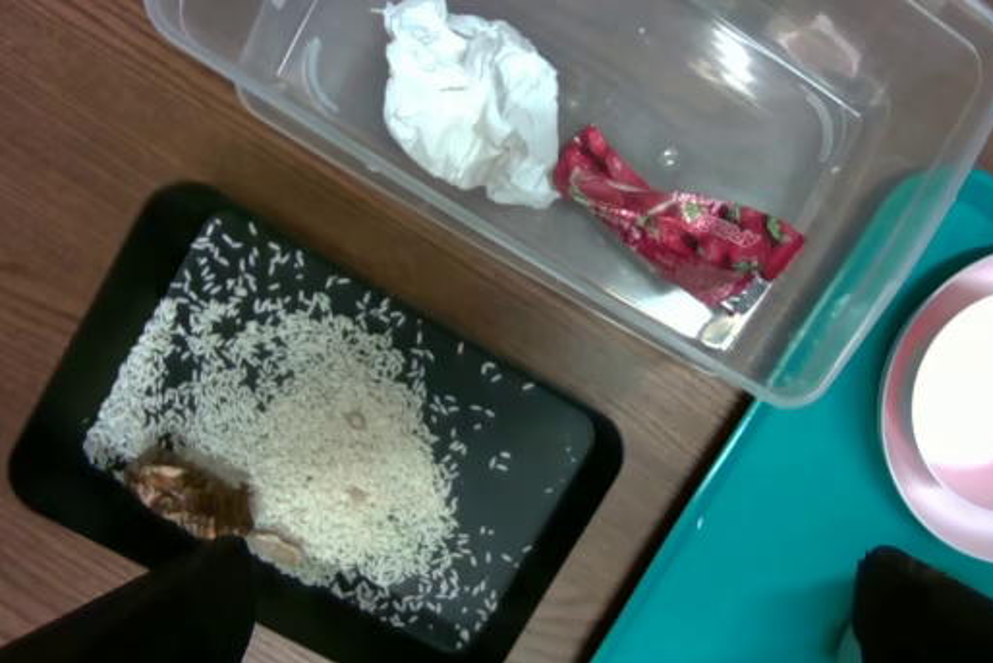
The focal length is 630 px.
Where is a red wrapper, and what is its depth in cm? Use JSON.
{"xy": [717, 244], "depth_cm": 30.7}
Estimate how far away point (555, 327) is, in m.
0.36
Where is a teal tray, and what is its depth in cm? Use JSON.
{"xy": [731, 627], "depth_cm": 37.9}
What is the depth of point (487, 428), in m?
0.36
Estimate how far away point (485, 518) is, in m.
0.36
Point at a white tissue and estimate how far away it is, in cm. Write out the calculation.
Location: (472, 78)
Endpoints: (385, 104), (555, 104)
Apparent size = 555 − 385 = 170 px
Actual size ≈ 8.3 cm
Distance from the camera = focal length × actual size / apparent size = 630 × 8.3 / 170 = 30.8 cm
